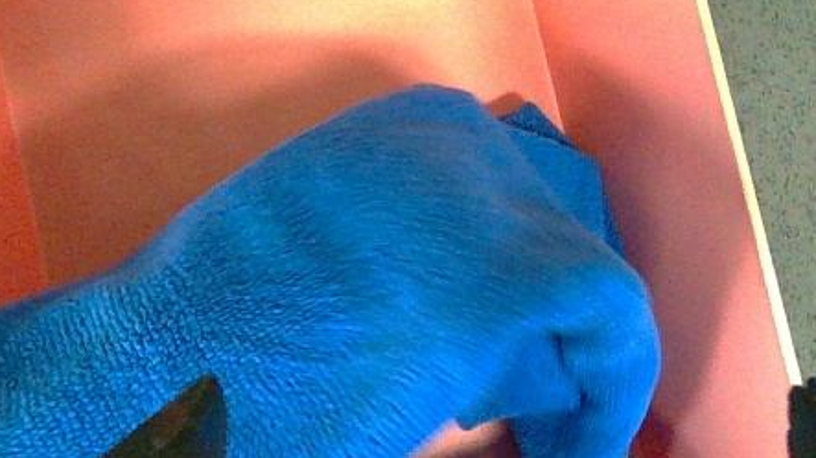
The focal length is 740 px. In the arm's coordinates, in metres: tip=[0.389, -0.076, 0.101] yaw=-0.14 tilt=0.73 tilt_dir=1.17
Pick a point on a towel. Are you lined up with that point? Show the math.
Towel: at (343, 315)
Where the gripper would land, going straight down: (388, 382)
Offset right in the picture ≈ -0.011 m
Offset up in the picture ≈ 0.017 m
Picture right, in the arm's axes = (cos(yaw), sin(yaw)) = (cos(-0.14), sin(-0.14)) = (0.990, -0.140)
Picture up, in the arm's axes = (-sin(yaw), cos(yaw)) = (0.140, 0.990)
Move = offset right × picture right + offset up × picture up = -0.011 × (0.990, -0.140) + 0.017 × (0.140, 0.990) = (-0.009, 0.018) m
New position = tip + move = (0.389, -0.076) + (-0.009, 0.018) = (0.380, -0.058) m
Distance to move = √((-0.009)² + 0.018²) = 0.02012 m
Lined up (within 0.02 m)? 0.02012 ≥ 0.02, so no
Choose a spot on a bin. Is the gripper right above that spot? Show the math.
Bin: at (616, 24)
Where the gripper would land, going straight down: (388, 382)
Offset right in the picture ≈ 0.091 m
Offset up in the picture ≈ 0.130 m
Picture right, in the arm's axes = (cos(yaw), sin(yaw)) = (cos(-0.14), sin(-0.14)) = (0.990, -0.140)
Picture up, in the arm's axes = (-sin(yaw), cos(yaw)) = (0.140, 0.990)
Move = offset right × picture right + offset up × picture up = 0.091 × (0.990, -0.140) + 0.130 × (0.140, 0.990) = (0.108, 0.116) m
New position = tip + move = (0.389, -0.076) + (0.108, 0.116) = (0.497, 0.040) m
Distance to move = √(0.108² + 0.116²) = 0.158 m
Lined up (within 0.02 m)? 0.158 ≥ 0.02, so no
